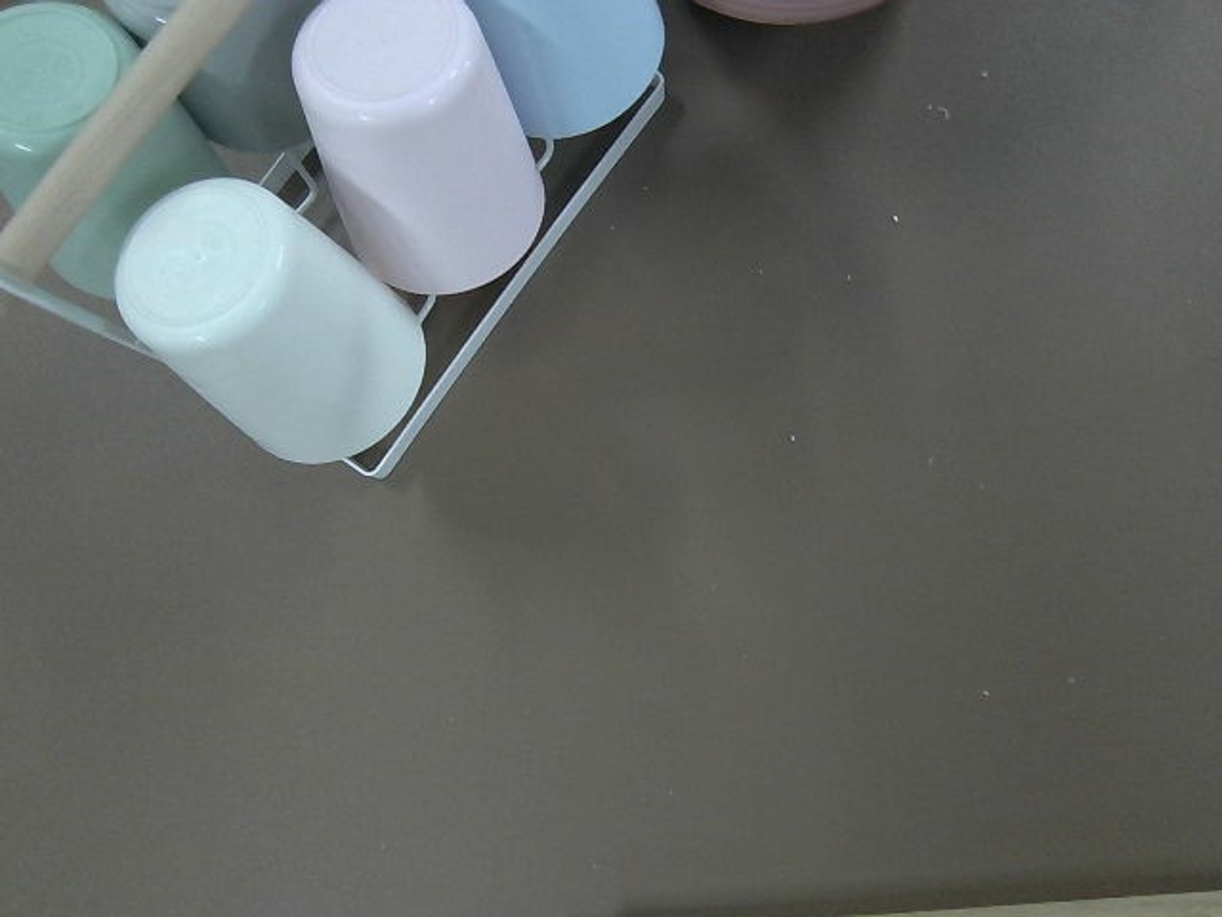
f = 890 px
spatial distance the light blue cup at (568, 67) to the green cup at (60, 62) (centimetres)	15.9
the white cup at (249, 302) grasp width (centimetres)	6.4
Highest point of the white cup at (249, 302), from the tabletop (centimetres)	16.1
